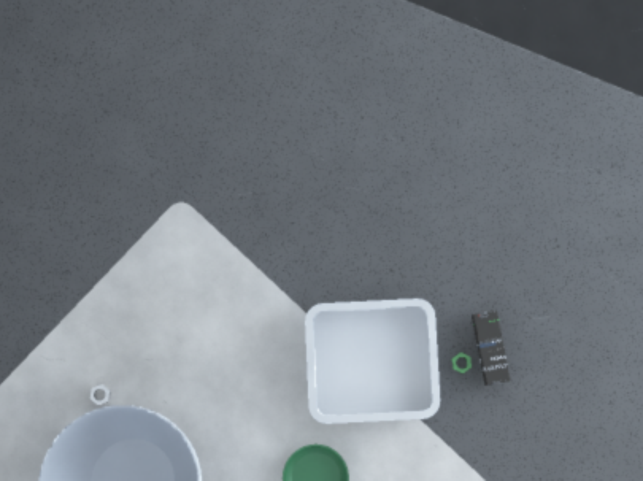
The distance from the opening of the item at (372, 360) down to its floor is 2.1 centimeters.
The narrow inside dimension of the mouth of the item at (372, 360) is 9.1 centimeters.
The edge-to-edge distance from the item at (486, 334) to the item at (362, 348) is 3.4 centimeters.
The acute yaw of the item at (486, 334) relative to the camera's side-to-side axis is 80 deg.
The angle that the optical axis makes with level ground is 83 deg.
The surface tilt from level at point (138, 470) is 0 deg.
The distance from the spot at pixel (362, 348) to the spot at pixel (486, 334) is 11.1 centimeters.
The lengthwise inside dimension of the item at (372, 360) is 10.1 centimeters.
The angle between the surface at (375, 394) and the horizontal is 0 deg.
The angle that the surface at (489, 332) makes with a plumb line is 90 deg.
